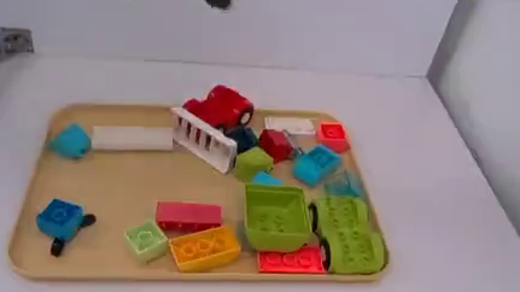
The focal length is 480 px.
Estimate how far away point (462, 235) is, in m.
0.528
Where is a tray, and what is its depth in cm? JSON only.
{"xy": [112, 275], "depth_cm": 44.2}
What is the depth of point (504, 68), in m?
0.616
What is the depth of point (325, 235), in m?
0.476
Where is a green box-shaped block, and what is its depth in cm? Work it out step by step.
Pixel: (276, 216)
Edges: (245, 218), (308, 218)
Size in the image = 308 - 245 = 63 px
Actual size ≈ 6.3 cm
Distance from the camera = focal length · actual size / size in the image = 480 · 6.3 / 63 = 48.0 cm
